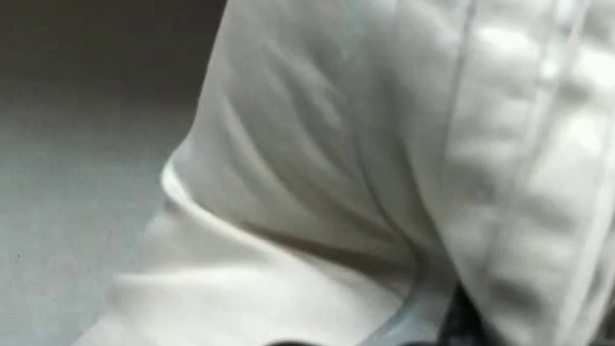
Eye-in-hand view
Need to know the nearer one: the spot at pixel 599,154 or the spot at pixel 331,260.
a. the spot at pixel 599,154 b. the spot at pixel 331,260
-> a
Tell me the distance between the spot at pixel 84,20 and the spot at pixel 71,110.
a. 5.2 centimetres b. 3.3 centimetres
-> a
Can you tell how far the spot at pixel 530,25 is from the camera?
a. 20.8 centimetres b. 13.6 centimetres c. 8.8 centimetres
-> b
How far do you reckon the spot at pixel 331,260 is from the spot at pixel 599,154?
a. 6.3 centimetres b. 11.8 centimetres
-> a
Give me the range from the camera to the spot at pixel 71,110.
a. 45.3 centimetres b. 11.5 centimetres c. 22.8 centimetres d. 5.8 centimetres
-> a
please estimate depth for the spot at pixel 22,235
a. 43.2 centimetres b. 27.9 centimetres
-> a
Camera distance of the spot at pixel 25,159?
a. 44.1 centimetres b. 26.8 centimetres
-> a
